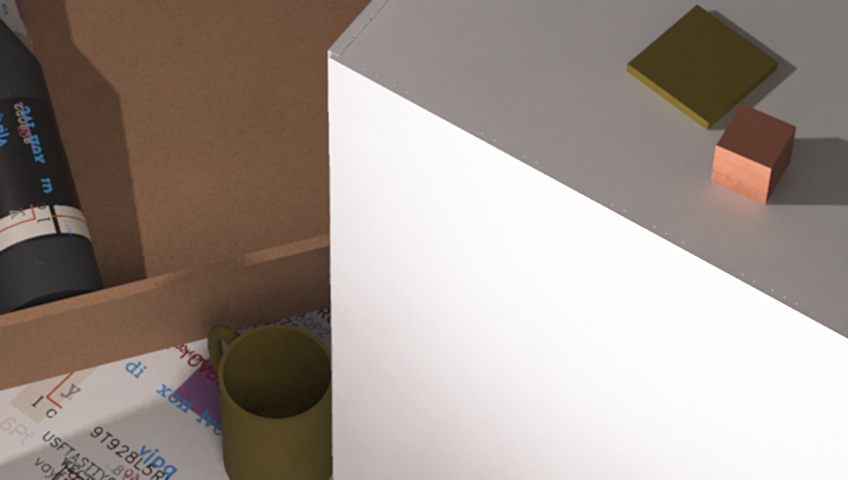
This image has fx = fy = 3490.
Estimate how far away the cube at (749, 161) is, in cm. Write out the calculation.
Actual size ≈ 4.1 cm
Edges: (737, 191), (769, 115)
Apparent size = √((769 − 737)² + (191 − 115)²) = 82 px
Depth = focal length × actual size / apparent size = 3490 × 4.1 / 82 = 174.5 cm
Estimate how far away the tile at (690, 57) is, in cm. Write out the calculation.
Actual size ≈ 5.5 cm
Edges: (660, 36), (744, 97)
Apparent size = √((744 − 660)² + (97 − 36)²) = 104 px
Depth = focal length × actual size / apparent size = 3490 × 5.5 / 104 = 184.6 cm
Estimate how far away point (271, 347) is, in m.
2.330
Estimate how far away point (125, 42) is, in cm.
257.7
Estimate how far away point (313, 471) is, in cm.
233.2
